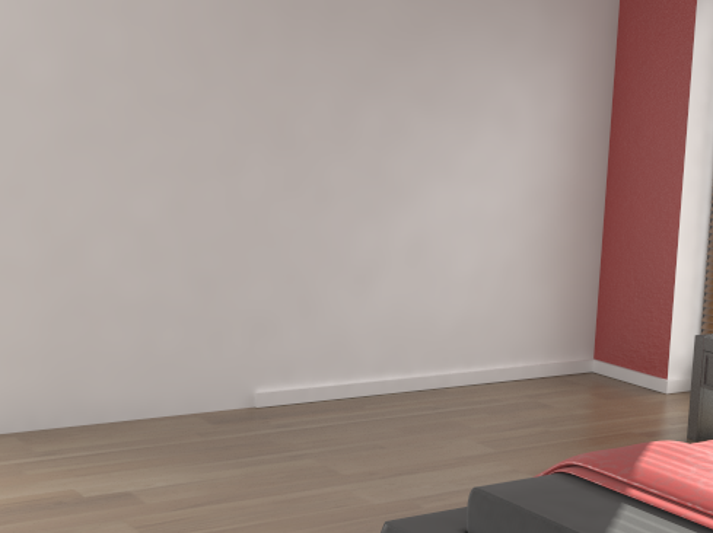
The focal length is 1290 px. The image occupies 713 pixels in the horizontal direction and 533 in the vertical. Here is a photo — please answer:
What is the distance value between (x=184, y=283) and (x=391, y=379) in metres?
1.11

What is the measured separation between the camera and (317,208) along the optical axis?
212 inches

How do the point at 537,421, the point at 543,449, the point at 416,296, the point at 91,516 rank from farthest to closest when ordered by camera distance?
the point at 416,296 → the point at 537,421 → the point at 543,449 → the point at 91,516

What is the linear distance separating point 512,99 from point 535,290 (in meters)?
0.92

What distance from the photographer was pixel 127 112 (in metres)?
4.88

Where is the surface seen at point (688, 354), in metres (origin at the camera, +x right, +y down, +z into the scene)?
(1.57, 0.42, 6.04)

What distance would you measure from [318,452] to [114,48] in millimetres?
1663

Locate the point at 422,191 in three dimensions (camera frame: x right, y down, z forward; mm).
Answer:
(289, -331, 5674)

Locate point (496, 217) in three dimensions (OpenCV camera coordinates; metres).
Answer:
(0.65, -0.23, 5.93)

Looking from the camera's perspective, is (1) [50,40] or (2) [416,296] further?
(2) [416,296]

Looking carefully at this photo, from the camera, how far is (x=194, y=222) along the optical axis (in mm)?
5095

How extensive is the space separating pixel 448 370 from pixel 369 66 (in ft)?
4.74

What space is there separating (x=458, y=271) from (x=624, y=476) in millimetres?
2541

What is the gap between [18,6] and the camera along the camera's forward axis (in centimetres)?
460

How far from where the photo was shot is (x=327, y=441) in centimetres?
489

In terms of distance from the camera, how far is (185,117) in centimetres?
501

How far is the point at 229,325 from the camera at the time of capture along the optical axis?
17.2 feet

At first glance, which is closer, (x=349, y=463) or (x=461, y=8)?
(x=349, y=463)

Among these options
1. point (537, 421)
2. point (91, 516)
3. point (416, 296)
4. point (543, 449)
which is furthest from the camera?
point (416, 296)

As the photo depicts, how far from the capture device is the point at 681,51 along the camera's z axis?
5836 millimetres

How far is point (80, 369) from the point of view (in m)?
4.93

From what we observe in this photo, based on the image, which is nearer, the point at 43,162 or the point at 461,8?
the point at 43,162

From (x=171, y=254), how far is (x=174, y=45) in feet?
2.62
